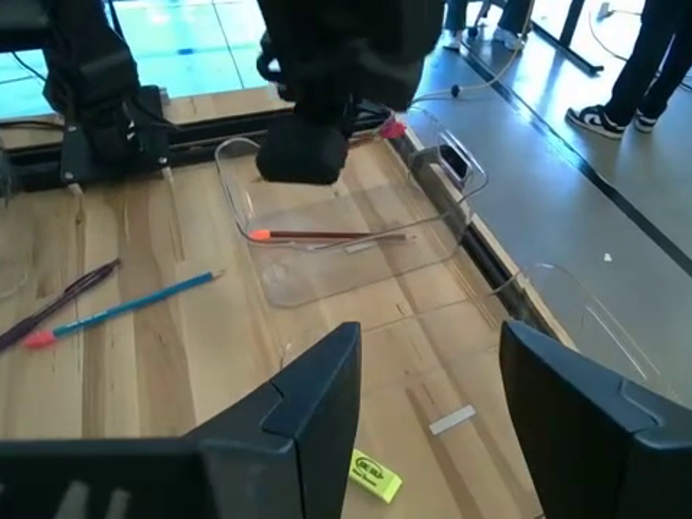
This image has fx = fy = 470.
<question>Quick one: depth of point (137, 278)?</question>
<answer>0.514 m</answer>
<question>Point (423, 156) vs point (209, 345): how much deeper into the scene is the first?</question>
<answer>0.182 m</answer>
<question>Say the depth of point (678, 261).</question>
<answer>1.724 m</answer>
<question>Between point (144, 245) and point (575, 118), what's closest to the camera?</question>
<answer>Point (144, 245)</answer>
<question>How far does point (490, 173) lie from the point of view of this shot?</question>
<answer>2.091 m</answer>
